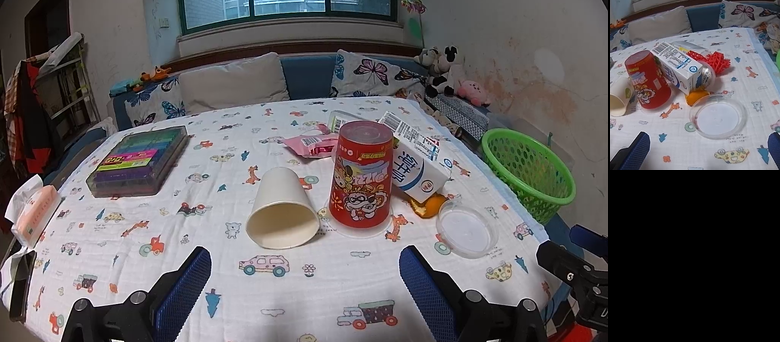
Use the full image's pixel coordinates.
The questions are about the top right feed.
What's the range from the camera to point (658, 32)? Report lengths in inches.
49.2 in
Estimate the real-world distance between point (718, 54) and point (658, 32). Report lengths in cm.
106.2 cm
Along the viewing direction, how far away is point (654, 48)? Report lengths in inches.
11.0 in
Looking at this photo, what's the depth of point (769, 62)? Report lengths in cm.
36.3 cm
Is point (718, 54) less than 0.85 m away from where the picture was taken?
Yep
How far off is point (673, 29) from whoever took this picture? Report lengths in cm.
124.2 cm
